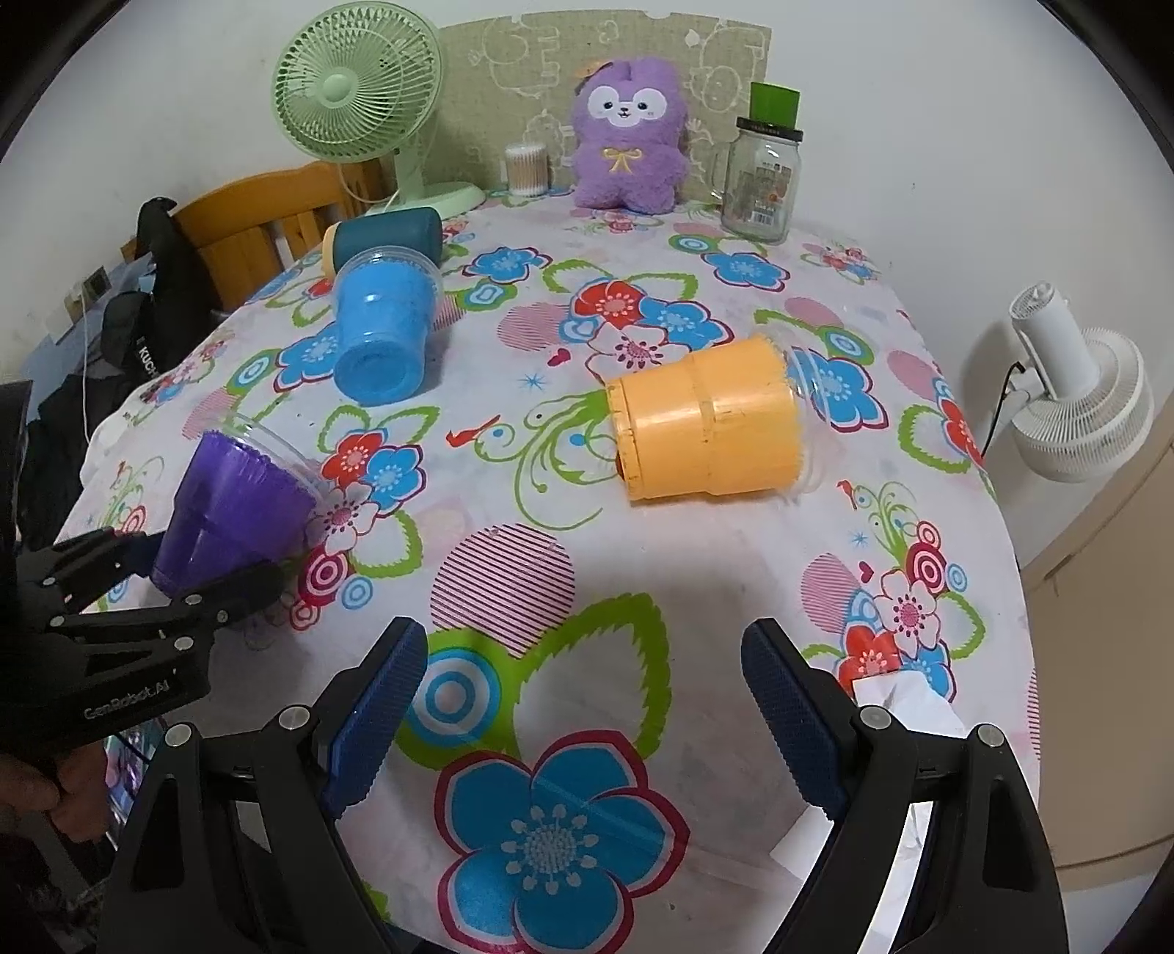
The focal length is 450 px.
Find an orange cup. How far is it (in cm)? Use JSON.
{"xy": [715, 422], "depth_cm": 15.9}
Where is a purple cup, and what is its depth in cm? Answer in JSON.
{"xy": [246, 494], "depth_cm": 13.0}
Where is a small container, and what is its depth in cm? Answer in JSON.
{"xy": [760, 180], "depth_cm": 35.4}
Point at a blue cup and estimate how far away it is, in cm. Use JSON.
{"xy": [389, 289], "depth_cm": 22.3}
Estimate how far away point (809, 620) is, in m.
0.165
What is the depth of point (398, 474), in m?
0.214
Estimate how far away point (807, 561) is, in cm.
18.2
